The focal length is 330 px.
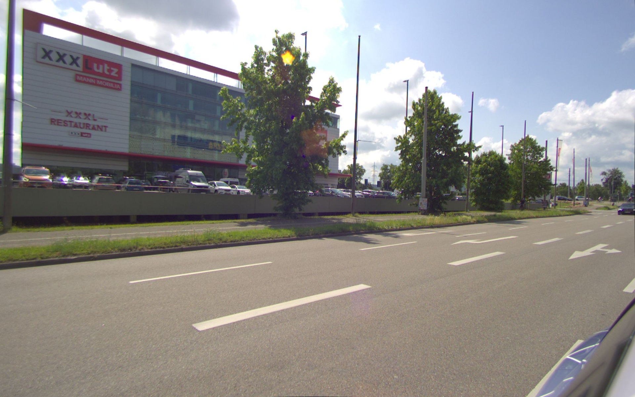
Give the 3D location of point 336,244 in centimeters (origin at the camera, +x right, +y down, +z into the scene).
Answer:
(75, 152, 1039)

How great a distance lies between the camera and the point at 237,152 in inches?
762

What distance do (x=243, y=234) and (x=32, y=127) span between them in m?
64.1

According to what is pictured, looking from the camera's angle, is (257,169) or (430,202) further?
(430,202)

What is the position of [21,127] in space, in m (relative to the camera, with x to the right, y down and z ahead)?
(-48.00, -10.66, 54.03)

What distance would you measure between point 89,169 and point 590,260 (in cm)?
7184

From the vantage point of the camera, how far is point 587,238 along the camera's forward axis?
43.0 ft

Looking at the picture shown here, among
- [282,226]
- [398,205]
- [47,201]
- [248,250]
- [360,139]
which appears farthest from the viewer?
[398,205]

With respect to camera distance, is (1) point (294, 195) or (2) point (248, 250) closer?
(2) point (248, 250)

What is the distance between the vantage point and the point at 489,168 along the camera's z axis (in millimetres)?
36663

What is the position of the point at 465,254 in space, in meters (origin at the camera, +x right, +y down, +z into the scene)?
(4.09, 1.54, 8.83)

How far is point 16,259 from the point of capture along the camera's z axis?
23.0 ft

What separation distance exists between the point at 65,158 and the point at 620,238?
237 feet

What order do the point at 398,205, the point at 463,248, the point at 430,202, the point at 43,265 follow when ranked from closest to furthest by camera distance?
the point at 43,265
the point at 463,248
the point at 430,202
the point at 398,205

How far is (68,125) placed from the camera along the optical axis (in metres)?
58.2

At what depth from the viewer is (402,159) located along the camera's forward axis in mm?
28583

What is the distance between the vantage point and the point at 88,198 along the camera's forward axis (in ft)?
54.3

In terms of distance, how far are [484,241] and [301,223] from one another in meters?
7.66

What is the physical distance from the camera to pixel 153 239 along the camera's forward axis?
9240 millimetres

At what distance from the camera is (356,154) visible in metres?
21.2

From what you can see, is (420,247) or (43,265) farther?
(420,247)

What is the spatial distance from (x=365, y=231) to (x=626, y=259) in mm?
8004

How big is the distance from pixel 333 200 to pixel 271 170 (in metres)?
12.5
